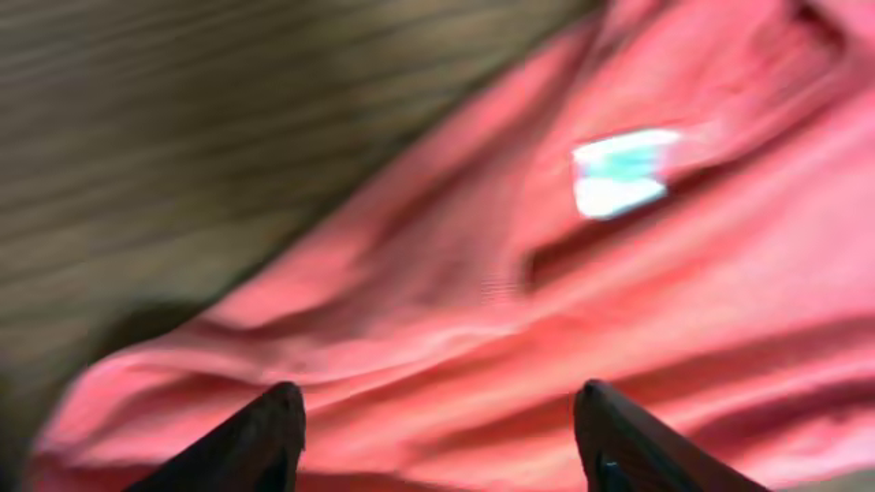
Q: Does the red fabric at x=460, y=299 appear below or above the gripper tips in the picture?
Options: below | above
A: above
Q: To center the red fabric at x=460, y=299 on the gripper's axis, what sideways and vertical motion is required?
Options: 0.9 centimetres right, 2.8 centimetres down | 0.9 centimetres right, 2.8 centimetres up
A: 0.9 centimetres right, 2.8 centimetres down
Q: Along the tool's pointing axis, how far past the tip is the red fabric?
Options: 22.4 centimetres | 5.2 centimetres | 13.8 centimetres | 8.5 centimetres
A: 8.5 centimetres
